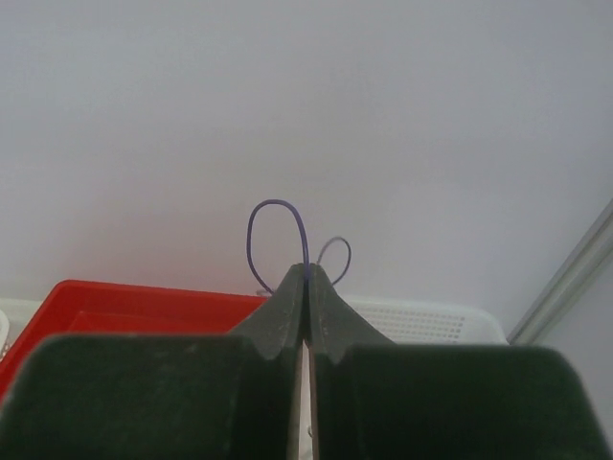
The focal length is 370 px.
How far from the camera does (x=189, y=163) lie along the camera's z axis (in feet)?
1.630

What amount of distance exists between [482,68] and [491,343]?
458 millimetres

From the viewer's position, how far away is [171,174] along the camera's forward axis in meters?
0.510

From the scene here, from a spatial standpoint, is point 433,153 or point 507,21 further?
point 433,153

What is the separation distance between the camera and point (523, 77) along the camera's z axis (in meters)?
0.410

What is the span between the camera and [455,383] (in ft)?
0.107

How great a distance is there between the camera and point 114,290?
667 mm

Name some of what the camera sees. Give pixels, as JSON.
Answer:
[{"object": "thin purple cable", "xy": [279, 202]}]

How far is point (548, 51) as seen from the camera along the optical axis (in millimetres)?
392

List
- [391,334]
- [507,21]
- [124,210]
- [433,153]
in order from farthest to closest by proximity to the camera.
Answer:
[391,334]
[124,210]
[433,153]
[507,21]

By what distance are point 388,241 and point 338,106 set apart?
0.223 metres

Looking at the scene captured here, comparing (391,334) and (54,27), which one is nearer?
(54,27)

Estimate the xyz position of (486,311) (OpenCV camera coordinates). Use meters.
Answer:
(0.311, 0.150, 0.671)

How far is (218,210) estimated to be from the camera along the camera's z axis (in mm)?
547

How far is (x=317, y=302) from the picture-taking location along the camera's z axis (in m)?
0.104

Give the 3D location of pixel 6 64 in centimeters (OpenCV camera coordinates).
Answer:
(-35.1, -18.6, 42.8)

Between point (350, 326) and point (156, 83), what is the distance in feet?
1.439

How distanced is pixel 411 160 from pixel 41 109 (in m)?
0.464
